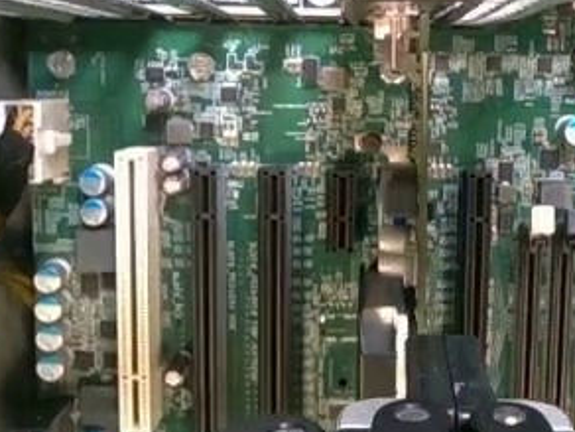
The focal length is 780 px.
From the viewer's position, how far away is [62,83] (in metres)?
0.242

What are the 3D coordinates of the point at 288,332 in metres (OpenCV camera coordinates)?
(0.001, 0.036, 0.245)

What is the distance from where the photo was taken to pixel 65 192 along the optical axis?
0.810ft

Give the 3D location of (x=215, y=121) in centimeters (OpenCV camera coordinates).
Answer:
(-2.2, -2.9, 24.0)

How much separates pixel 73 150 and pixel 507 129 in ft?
0.436

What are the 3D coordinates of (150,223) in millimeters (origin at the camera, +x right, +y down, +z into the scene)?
(-40, 2, 238)

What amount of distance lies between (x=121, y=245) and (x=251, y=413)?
0.220ft

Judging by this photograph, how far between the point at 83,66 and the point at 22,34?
0.021 m

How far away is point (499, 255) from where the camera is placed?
0.239 meters

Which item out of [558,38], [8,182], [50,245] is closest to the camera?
[8,182]

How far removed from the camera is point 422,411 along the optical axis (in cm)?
11.7

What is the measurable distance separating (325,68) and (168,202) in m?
0.063

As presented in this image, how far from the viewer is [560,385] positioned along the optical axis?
0.795 ft

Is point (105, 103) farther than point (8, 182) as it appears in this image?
Yes

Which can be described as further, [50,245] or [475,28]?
[50,245]

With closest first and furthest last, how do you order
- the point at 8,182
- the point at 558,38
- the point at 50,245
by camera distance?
the point at 8,182 → the point at 558,38 → the point at 50,245

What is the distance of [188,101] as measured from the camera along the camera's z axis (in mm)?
240

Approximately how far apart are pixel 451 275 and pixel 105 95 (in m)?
0.120

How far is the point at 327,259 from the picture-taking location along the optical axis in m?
0.244

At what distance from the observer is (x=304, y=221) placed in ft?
0.798

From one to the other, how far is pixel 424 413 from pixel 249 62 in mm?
146

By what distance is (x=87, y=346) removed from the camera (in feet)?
0.833
